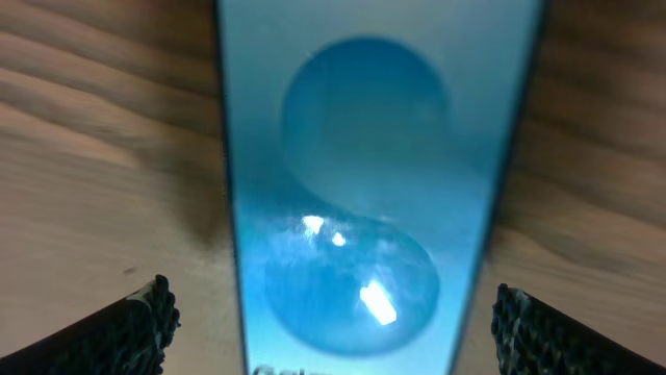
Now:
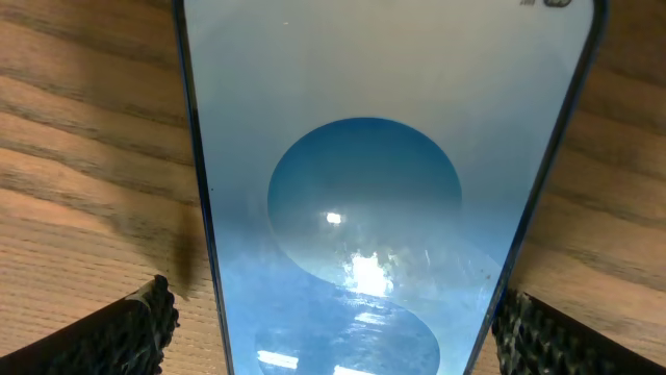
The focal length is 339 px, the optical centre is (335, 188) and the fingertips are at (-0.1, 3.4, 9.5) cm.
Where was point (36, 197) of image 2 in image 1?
[74, 130]
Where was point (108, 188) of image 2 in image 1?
[143, 121]
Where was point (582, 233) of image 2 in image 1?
[566, 161]
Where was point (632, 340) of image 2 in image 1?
[624, 277]
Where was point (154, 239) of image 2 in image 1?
[178, 173]
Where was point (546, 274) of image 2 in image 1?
[535, 205]
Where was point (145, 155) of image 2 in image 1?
[179, 89]
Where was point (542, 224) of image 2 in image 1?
[530, 153]
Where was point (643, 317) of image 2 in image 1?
[636, 253]
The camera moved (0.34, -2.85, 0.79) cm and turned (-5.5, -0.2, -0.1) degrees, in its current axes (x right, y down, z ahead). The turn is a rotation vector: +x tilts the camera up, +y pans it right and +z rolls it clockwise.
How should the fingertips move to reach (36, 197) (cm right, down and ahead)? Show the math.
In image 1: (74, 130)
Lens distortion: small
With the camera's turn undone = (74, 130) rotated by (5.5, 0.2, 0.1) degrees = (70, 96)
Shift in y = 96 − 197 = -101 px
Pixels from centre = 96 − 188 = -92 px
Depth = (focal length × move down − pixels from centre × move ahead) / shift = (339 × (-2.85) − (-92) × 0.79) / (-101) = (-966.15 − (-72.68)) / (-101) = -893.47 / (-101) = 8.8 cm
Right of the camera = (x − centre x) × depth / focal length = (36 − 335) × 8.8 / 339 = -7.8 cm
Down from the camera = (y − centre y) × depth / focal length = (197 − 188) × 8.8 / 339 = 0.2 cm
Offset = (right, down, depth) − fingertips = (-7.8, 0.2, 8.8) − (-0.1, 3.4, 9.5) = (-7.7, -3.2, -0.7) cm
Between the fingers? no
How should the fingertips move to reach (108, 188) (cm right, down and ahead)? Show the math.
In image 1: (143, 121)
Lens distortion: small
With the camera's turn undone = (143, 121) rotated by (5.5, 0.2, 0.1) degrees = (140, 86)
Shift in y = 86 − 188 = -102 px
Pixels from centre = 86 − 188 = -102 px
Depth = (focal length × move down − pixels from centre × move ahead) / shift = (339 × (-2.85) − (-102) × 0.79) / (-102) = (-966.15 − (-80.58)) / (-102) = -885.57 / (-102) = 8.7 cm
Right of the camera = (x − centre x) × depth / focal length = (108 − 335) × 8.7 / 339 = -5.8 cm
Down from the camera = (y − centre y) × depth / focal length = (188 − 188) × 8.7 / 339 = 0.0 cm
Offset = (right, down, depth) − fingertips = (-5.8, 0.0, 8.7) − (-0.1, 3.4, 9.5) = (-5.7, -3.4, -0.8) cm
Between the fingers? no
